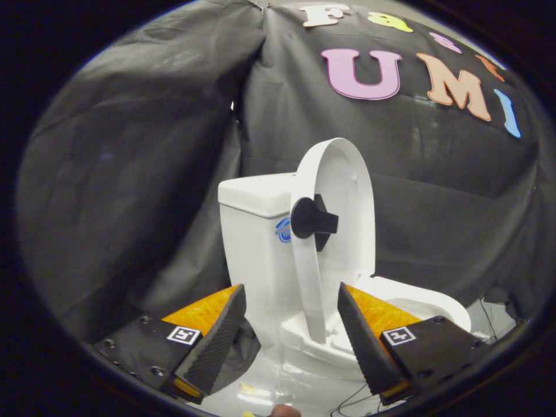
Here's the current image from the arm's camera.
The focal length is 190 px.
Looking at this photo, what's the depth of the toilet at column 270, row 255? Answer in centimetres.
Looks like 27.4 centimetres.
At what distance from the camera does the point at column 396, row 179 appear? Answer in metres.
Somewhere near 0.567 metres.
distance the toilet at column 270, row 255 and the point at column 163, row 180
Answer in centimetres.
It comes to 33.2 centimetres.
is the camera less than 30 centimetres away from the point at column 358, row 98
No
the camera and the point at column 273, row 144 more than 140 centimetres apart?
No
